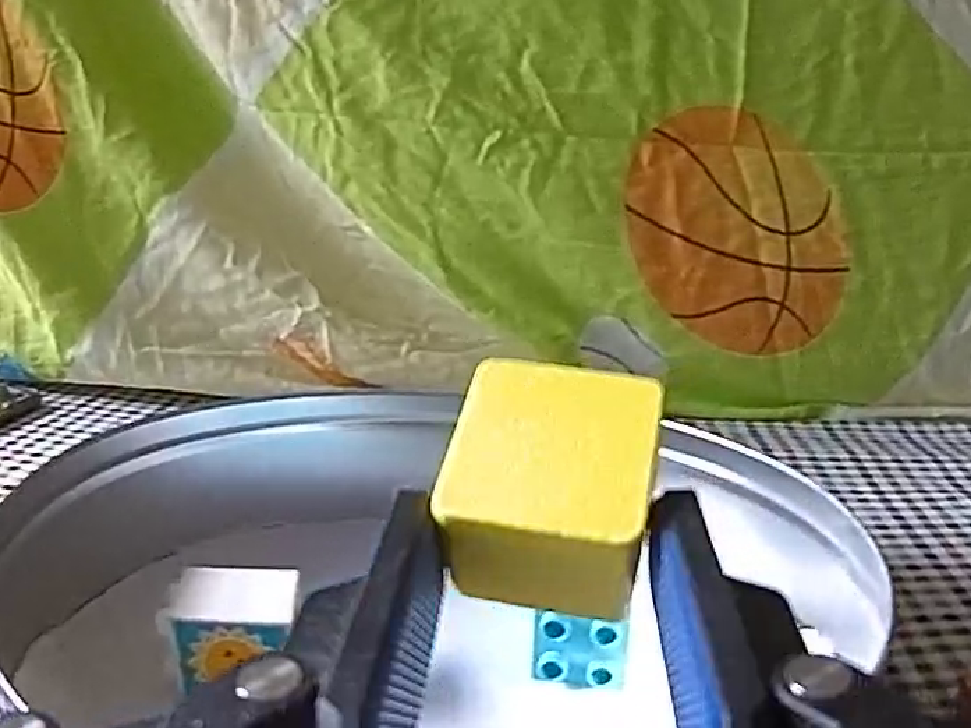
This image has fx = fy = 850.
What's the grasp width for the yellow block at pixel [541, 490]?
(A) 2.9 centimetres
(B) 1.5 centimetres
A
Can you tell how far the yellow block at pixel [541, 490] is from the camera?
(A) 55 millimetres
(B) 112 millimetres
B
